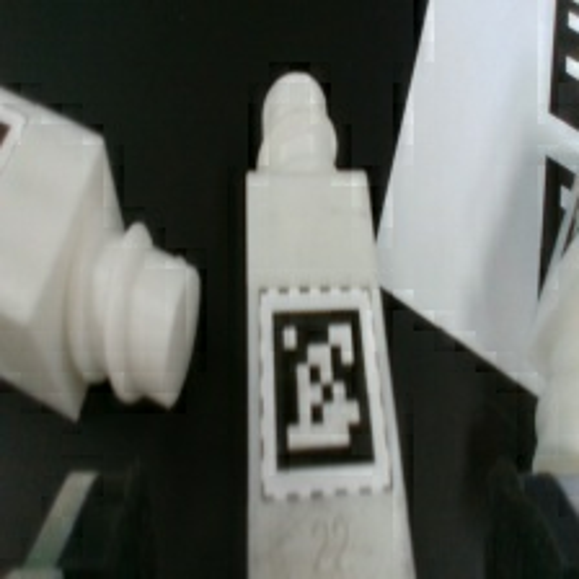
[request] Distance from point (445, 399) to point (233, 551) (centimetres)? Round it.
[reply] 6 cm
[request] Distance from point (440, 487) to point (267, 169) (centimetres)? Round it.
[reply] 7 cm
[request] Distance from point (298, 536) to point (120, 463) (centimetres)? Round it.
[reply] 6 cm
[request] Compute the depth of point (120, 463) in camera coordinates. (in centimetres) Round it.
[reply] 11 cm
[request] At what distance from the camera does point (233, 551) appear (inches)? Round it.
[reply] 4 in
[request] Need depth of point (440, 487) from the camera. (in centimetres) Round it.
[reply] 11 cm
